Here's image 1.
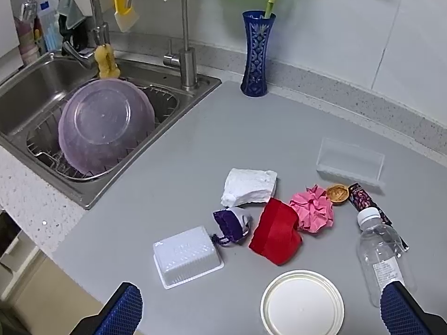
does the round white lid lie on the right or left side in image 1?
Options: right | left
right
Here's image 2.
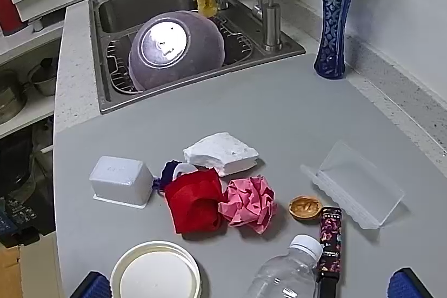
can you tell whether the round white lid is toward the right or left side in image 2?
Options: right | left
left
